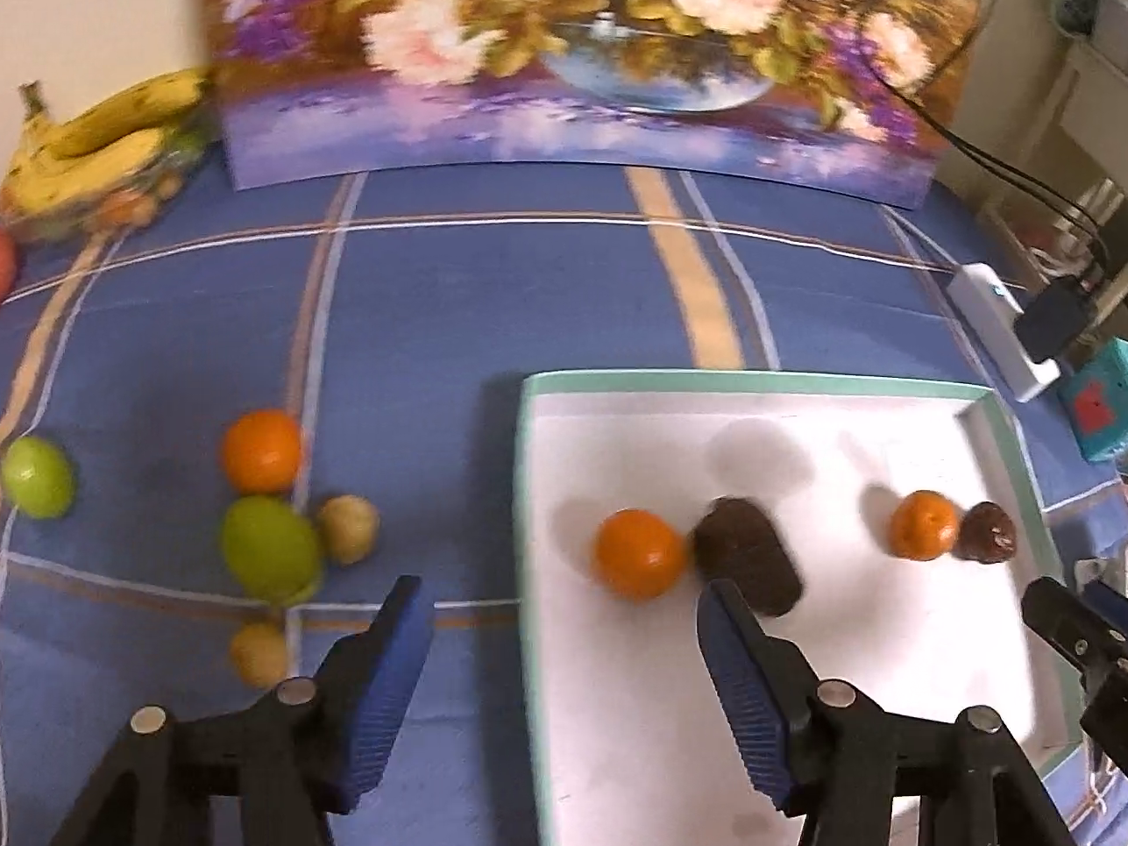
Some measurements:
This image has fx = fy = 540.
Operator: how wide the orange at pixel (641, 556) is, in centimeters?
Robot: 3.4 centimeters.
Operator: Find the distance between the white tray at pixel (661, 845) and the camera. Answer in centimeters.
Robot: 16.1 centimeters.
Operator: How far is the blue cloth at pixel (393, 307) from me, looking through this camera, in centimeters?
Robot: 26.7 centimeters.
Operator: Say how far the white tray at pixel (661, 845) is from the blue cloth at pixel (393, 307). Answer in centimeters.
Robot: 27.9 centimeters.
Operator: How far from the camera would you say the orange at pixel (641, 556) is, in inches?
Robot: 7.4 inches.
